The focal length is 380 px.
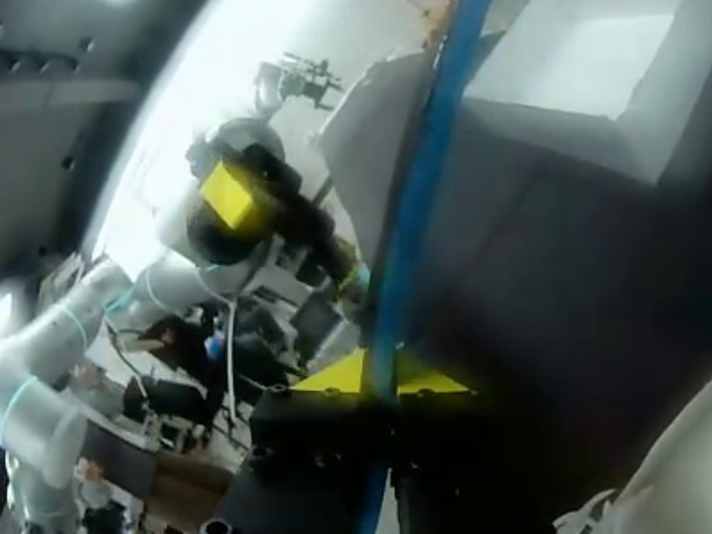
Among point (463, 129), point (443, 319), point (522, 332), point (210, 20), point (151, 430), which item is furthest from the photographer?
point (151, 430)

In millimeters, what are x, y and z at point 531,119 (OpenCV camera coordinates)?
(229, -189, 428)

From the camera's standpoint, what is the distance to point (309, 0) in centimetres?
351.1

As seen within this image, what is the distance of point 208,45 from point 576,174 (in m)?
4.354

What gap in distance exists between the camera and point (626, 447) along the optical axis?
8.93 inches

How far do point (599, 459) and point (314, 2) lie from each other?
4604 mm

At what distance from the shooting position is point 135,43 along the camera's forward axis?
3122 mm

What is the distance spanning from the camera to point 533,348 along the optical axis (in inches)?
14.55

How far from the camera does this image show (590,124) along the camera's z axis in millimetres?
307

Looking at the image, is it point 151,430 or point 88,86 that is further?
point 151,430

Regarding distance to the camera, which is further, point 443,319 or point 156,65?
point 156,65

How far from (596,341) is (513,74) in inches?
15.14

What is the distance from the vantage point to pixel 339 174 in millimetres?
1492

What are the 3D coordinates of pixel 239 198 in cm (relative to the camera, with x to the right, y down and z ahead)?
(-6.5, -3.7, 20.1)

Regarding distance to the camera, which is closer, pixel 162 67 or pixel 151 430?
pixel 162 67

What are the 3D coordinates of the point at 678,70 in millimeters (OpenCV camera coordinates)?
(332, -189, 242)

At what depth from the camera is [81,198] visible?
3552 mm

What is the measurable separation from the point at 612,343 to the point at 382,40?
4519 millimetres

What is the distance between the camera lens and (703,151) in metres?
0.246

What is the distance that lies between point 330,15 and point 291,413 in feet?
15.027

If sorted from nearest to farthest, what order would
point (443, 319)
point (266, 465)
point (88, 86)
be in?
point (266, 465) → point (443, 319) → point (88, 86)

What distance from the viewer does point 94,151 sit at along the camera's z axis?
11.322 feet

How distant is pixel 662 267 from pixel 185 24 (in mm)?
4659
